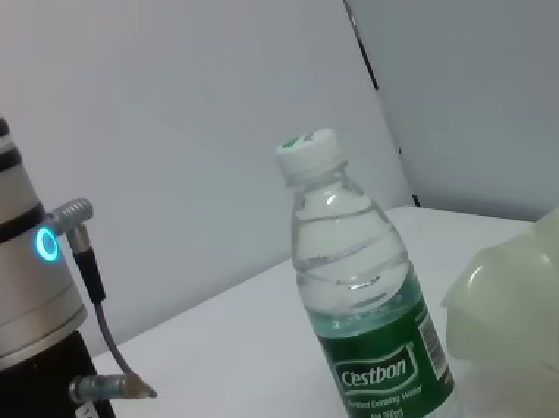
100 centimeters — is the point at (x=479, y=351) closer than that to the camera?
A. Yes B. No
A
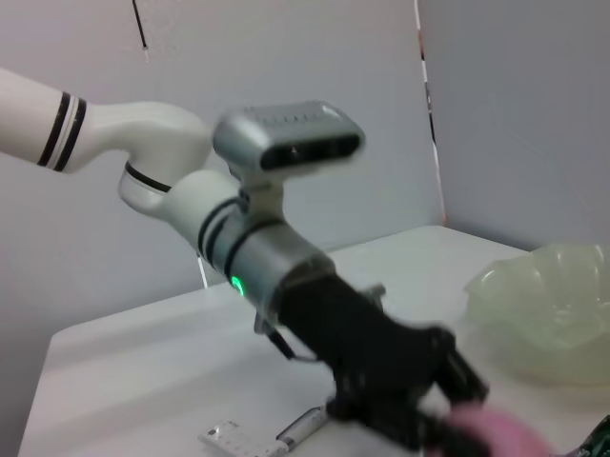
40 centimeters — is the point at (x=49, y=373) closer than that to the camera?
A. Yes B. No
B
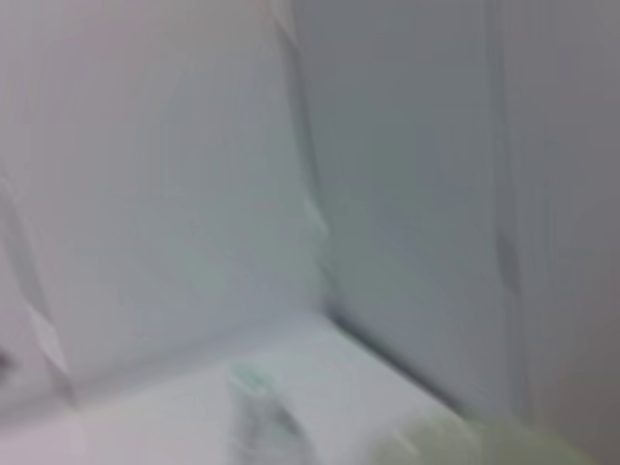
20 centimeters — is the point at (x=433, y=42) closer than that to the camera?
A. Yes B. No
B
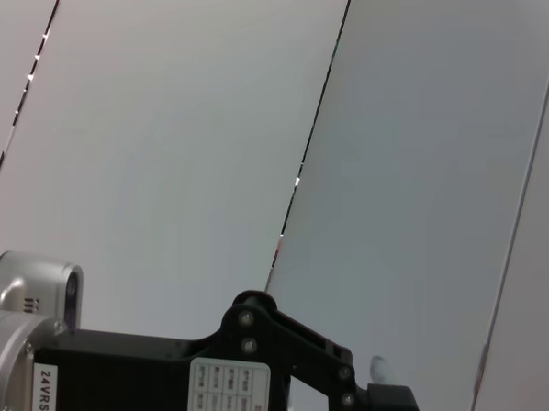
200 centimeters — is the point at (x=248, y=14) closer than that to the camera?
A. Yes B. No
A
